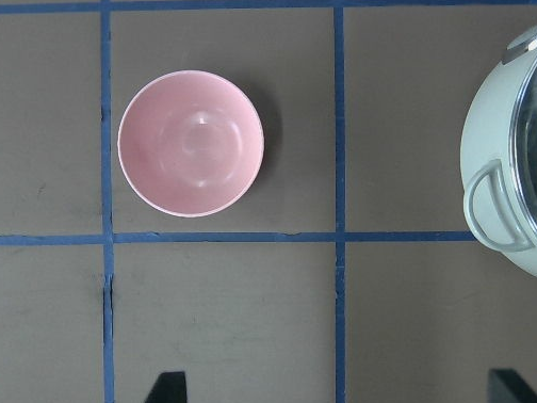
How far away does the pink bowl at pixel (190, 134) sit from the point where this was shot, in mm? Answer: 502 mm
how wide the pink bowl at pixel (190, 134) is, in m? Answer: 0.134 m
